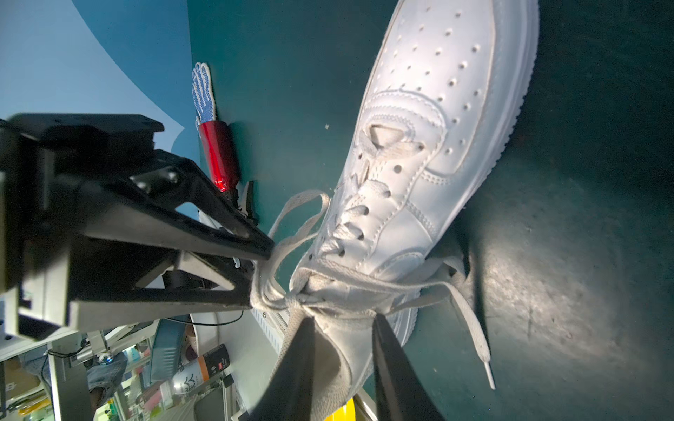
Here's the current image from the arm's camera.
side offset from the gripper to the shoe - right by 4.9 centimeters
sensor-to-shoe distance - 10.2 centimeters
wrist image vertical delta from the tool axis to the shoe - up by 8.1 centimeters
